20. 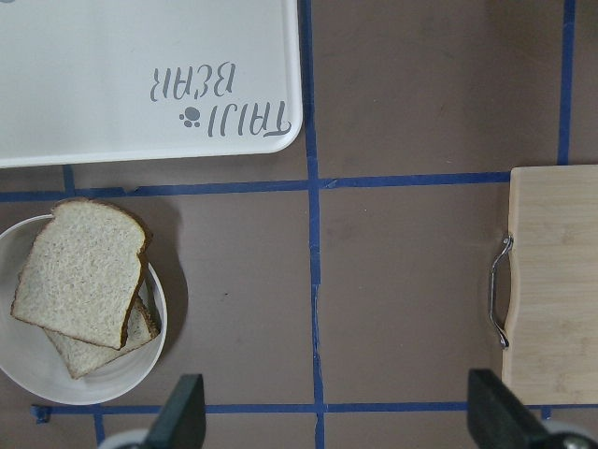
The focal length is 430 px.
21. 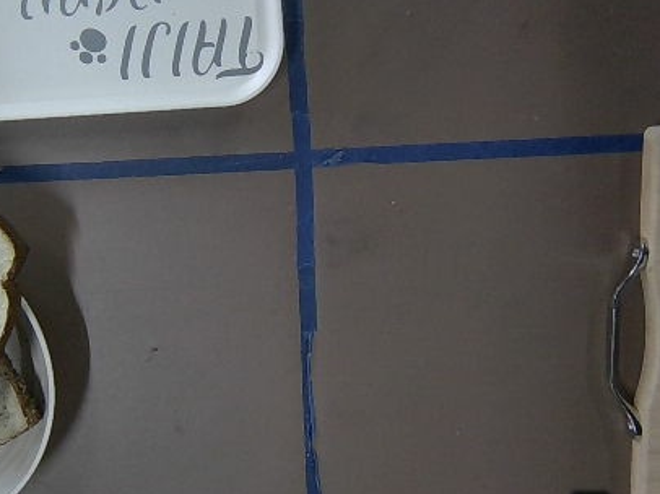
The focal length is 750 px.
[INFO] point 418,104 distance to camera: 42.4 centimeters
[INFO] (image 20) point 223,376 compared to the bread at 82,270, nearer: The bread at 82,270
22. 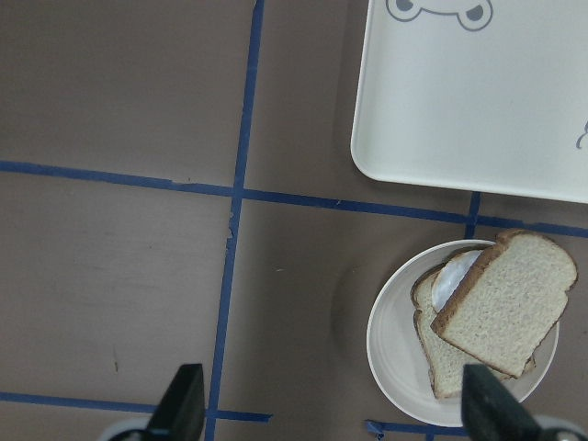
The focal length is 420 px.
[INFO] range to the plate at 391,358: 43.8 centimeters
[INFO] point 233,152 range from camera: 39.6 centimeters
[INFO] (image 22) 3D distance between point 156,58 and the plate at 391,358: 36.8 centimeters
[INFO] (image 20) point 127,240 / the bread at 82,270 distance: 5.2 centimeters
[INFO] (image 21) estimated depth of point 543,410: 45.9 centimeters
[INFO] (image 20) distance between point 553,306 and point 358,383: 21.0 centimeters
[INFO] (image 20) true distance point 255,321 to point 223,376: 7.2 centimeters
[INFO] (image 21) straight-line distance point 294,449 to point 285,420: 2.0 centimeters
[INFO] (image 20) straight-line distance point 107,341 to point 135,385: 8.5 centimeters
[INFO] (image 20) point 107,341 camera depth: 41.5 centimeters
